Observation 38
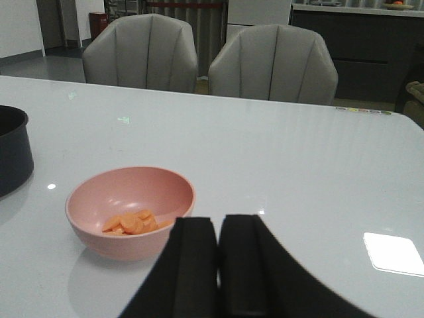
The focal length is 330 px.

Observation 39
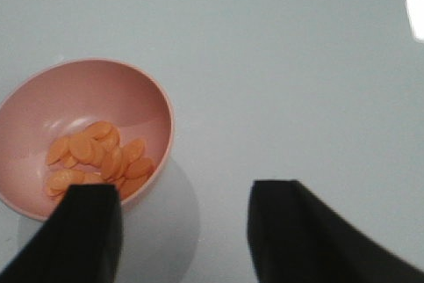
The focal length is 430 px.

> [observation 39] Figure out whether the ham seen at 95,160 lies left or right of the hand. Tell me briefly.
left
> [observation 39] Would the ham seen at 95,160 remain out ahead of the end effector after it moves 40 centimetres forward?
No
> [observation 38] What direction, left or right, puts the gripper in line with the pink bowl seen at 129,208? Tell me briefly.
Left, judging by the image.
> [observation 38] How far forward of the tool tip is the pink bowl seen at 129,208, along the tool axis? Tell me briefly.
25.9 centimetres or so.
